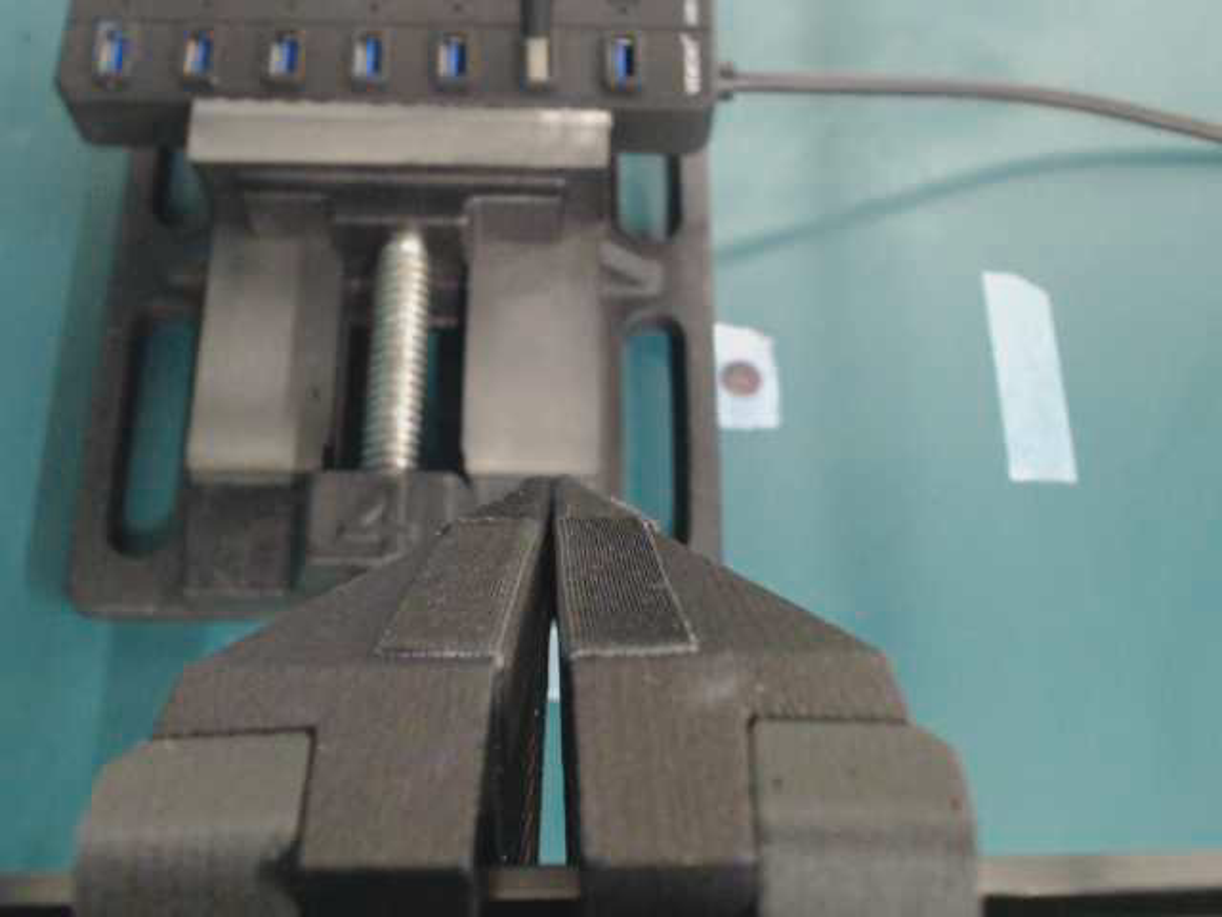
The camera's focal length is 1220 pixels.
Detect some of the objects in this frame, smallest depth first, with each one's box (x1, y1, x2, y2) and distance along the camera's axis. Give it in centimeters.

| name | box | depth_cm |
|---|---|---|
| black USB hub | [59, 0, 716, 155] | 28.7 |
| white tape piece | [714, 325, 781, 432] | 32.6 |
| white tape piece | [983, 273, 1079, 485] | 33.1 |

